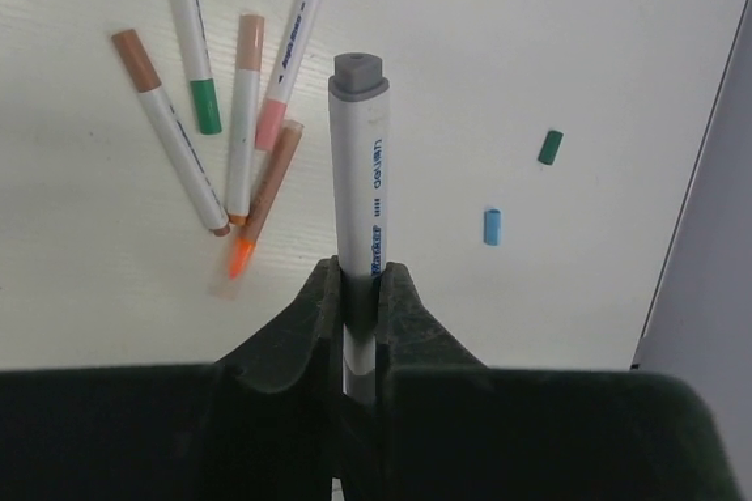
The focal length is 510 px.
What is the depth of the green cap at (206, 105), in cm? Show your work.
Real size ≈ 2.9 cm
Opposite edges: (201, 81), (212, 133)
Size in the image = √((212 − 201)² + (133 − 81)²) = 53 px
Distance = focal length × real size / size in the image = 510 × 2.9 / 53 = 27.9 cm
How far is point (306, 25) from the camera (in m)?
0.304
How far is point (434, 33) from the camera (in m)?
0.365
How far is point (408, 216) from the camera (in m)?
0.393
